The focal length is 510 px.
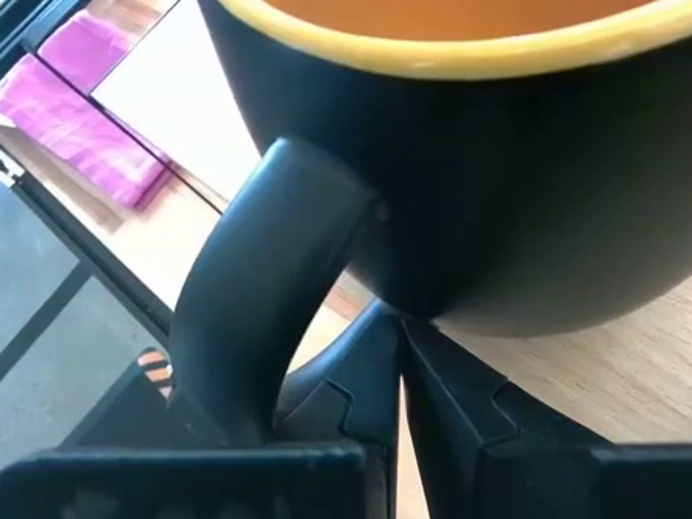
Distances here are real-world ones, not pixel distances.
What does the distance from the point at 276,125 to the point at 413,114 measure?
0.025 metres

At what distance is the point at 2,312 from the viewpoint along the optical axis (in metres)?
1.484

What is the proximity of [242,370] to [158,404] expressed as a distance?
1.280 metres

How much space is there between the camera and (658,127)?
0.058m

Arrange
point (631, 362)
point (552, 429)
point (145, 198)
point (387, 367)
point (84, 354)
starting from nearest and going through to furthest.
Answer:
point (552, 429), point (387, 367), point (631, 362), point (145, 198), point (84, 354)

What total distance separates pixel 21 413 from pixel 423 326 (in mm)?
1562

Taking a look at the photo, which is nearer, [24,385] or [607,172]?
[607,172]

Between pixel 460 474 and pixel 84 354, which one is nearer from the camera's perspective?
pixel 460 474

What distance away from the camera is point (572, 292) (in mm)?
84

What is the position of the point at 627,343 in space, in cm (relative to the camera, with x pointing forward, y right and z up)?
(12.9, 7.4, -2.2)

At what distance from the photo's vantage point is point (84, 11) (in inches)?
19.19

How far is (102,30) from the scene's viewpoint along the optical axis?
1.553 feet

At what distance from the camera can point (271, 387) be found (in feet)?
0.225

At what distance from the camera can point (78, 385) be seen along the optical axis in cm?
132.3

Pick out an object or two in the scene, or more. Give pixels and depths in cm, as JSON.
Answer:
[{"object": "brown mug", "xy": [538, 175], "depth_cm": 6.4}]

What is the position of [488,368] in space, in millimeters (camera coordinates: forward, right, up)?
(78, 22, -17)

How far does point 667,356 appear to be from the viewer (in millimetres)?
125

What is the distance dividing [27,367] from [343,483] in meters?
1.627
